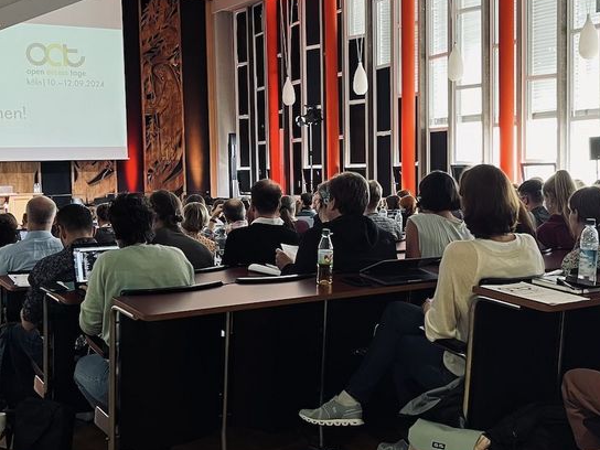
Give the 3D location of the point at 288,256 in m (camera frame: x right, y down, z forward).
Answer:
(-0.06, 0.17, 4.33)

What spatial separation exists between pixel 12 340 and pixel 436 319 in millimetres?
2215

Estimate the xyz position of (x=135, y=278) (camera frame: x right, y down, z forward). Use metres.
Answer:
(-0.69, 0.22, 3.43)

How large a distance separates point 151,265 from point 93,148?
40.6 ft

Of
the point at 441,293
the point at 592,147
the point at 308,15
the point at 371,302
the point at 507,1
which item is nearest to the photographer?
the point at 441,293

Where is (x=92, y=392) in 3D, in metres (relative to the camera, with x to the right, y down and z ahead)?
(-0.87, 0.70, 3.46)

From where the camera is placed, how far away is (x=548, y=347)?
3.30 metres

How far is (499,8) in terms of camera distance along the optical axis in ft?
36.8

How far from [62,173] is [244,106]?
4194 mm

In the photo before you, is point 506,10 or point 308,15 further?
point 308,15

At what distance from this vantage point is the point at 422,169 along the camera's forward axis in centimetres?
1289

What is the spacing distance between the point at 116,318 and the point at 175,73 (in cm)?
1511

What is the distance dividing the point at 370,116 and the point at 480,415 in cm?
1097

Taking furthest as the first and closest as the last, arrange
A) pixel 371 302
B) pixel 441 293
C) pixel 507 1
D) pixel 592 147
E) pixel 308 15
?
pixel 308 15 > pixel 507 1 > pixel 592 147 > pixel 371 302 > pixel 441 293

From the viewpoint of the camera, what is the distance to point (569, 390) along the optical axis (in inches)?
111

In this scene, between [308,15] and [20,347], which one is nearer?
[20,347]

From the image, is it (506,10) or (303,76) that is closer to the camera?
(506,10)

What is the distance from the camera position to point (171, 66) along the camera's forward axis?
17652mm

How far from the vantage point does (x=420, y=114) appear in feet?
42.2

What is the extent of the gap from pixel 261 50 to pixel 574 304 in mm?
14799

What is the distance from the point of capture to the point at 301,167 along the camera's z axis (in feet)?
51.5

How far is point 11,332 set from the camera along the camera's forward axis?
13.5 feet

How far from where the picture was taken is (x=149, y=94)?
17.4 meters
